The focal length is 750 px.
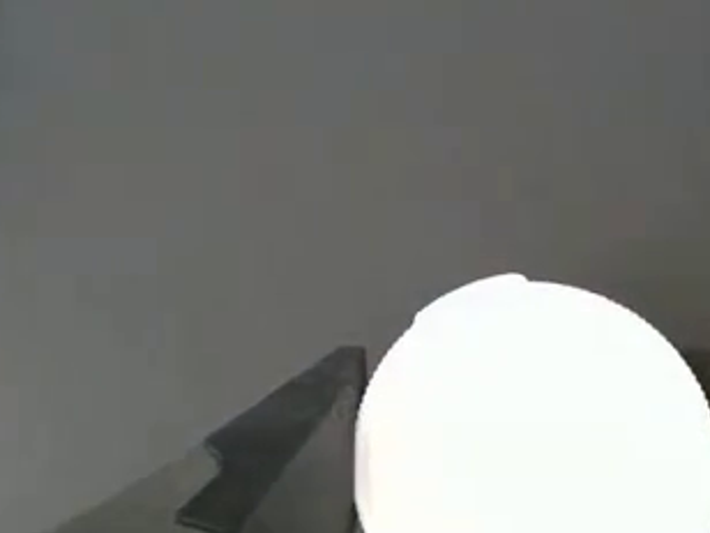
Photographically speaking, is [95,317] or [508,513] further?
[95,317]

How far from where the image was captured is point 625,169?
168 millimetres

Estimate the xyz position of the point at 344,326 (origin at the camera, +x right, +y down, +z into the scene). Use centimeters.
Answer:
(-0.2, 1.5, 18.6)

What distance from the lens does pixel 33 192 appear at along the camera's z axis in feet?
0.718

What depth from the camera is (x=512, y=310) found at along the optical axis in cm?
8.8

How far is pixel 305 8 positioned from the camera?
7.79 inches

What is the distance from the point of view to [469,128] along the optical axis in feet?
0.593

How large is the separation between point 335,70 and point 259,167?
32mm

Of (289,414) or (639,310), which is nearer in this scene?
(289,414)

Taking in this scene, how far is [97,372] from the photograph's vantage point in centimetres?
20.7

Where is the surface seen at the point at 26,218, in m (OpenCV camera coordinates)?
(-0.090, -0.014, 0.219)

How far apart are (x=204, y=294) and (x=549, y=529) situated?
13.3 centimetres

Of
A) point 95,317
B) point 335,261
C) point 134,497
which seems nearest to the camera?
point 134,497

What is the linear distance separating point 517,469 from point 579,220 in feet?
0.324

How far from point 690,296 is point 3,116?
0.192m

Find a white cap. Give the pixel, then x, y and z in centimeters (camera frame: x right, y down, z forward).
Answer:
(535, 467), at (2.1, 2.3, 8.3)

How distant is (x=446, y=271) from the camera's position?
0.179 meters

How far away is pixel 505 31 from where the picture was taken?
18.0 cm
